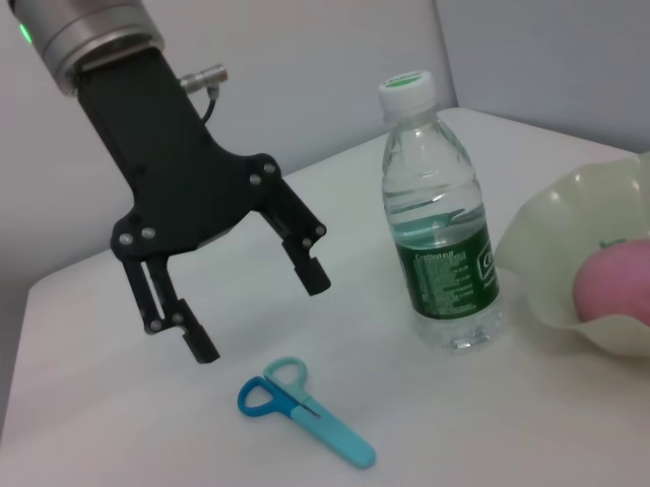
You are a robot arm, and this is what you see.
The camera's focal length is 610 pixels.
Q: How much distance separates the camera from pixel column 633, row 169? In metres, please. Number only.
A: 0.444
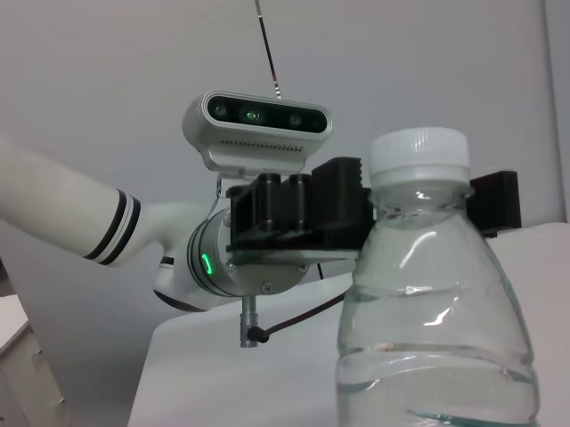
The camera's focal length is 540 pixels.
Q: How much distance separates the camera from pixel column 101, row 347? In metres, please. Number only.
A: 0.764
